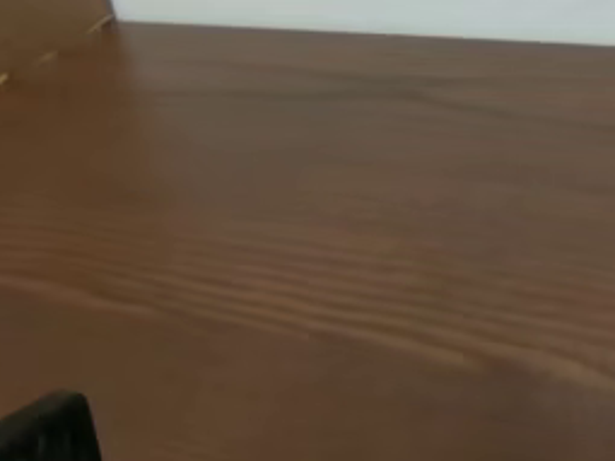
In the actual world, point <548, 194> is how far from point <18, 162>?
Answer:
347 mm.
Please determine how far apart point <39, 257> and point <49, 177> are.
Answer:
88 mm.
Who's farther from the camera here, point <401, 167> or point <90, 327>?
Answer:
Point <401, 167>.
i need the depth for point <39, 257>
Answer:
460 mm.
Need depth of point <18, 162> from the camera.
Answer:
559 mm.
What's the range from the camera to point <548, 194>?
Answer:
425 mm.
Checking: how far is point <49, 177> from my camera right now?
Answer:
532 mm.
